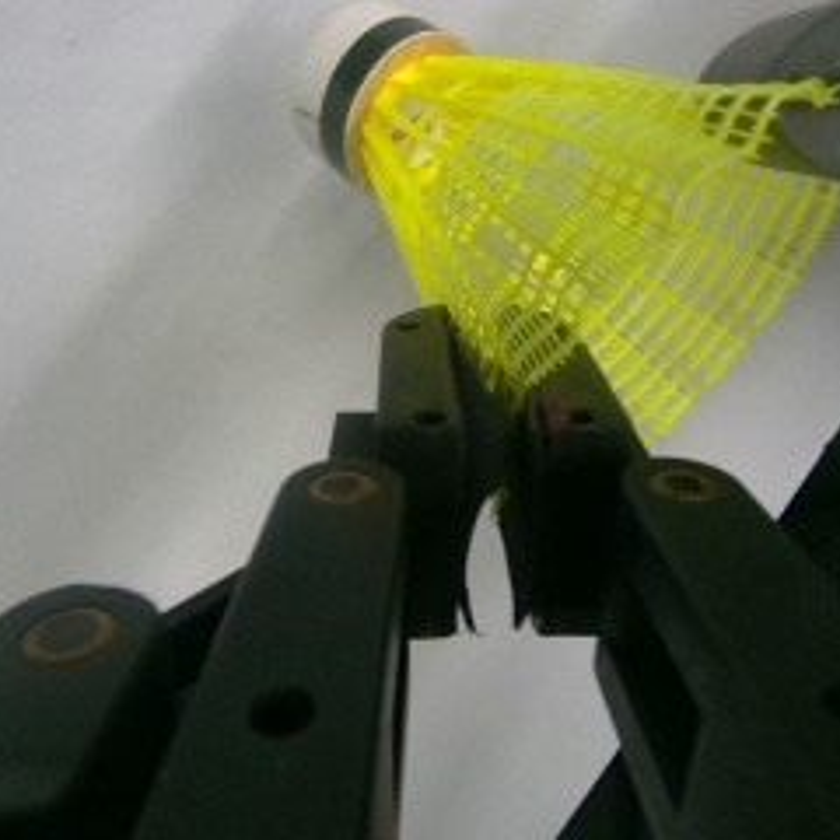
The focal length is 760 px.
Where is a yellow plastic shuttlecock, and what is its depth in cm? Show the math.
Position in the image: (589, 222)
Edge pixels: (526, 389), (583, 68)
Apparent size = √((583 - 526)² + (389 - 68)²) = 326 px
True size ≈ 4.2 cm
Depth = focal length × true size / apparent size = 760 × 4.2 / 326 = 9.8 cm
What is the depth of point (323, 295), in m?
0.160
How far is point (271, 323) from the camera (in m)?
0.158
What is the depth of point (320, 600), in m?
0.062
